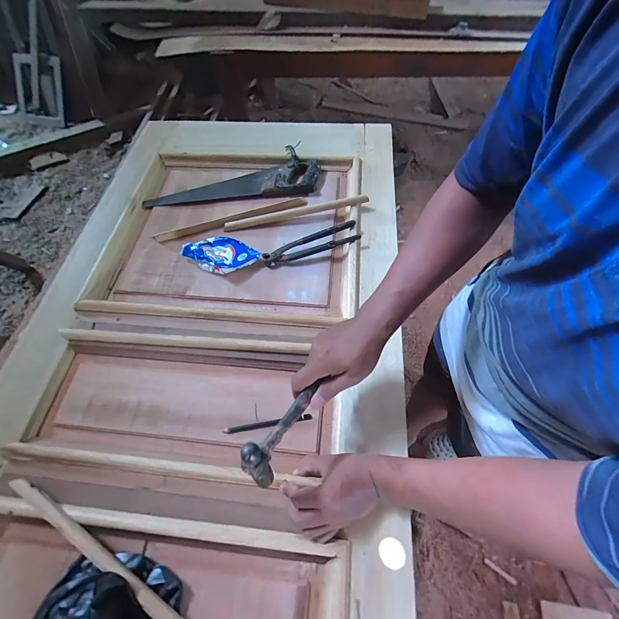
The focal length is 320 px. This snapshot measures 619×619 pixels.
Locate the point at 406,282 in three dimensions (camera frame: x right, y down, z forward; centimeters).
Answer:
(13.2, -3.7, 42.9)

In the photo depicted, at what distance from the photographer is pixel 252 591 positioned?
0.447 m

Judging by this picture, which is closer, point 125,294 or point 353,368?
point 353,368

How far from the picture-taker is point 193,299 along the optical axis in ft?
2.271

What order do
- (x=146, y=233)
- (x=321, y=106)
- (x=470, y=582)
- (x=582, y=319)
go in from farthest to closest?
(x=321, y=106) > (x=470, y=582) > (x=146, y=233) > (x=582, y=319)

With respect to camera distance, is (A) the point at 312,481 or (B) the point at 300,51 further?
(B) the point at 300,51

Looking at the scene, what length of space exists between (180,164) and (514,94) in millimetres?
872

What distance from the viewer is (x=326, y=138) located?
99.1 centimetres

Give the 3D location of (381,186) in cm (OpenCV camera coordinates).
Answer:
(18.7, -32.1, 82.3)

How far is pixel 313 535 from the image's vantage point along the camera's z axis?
1.438 ft

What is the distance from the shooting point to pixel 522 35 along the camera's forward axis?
1.204m

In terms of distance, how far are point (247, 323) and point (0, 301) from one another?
1935 millimetres

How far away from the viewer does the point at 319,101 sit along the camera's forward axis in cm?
227.8

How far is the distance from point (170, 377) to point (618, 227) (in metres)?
0.643

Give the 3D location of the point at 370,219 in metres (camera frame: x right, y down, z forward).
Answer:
(0.147, -0.216, 0.758)

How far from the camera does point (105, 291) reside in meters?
0.714

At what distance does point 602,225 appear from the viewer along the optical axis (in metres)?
0.212

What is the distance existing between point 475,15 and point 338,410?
1584mm

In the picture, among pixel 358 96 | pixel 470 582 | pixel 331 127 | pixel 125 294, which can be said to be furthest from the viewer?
pixel 358 96

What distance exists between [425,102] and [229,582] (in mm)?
2835

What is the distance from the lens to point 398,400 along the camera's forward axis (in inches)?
21.78

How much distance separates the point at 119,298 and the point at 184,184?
37.9cm
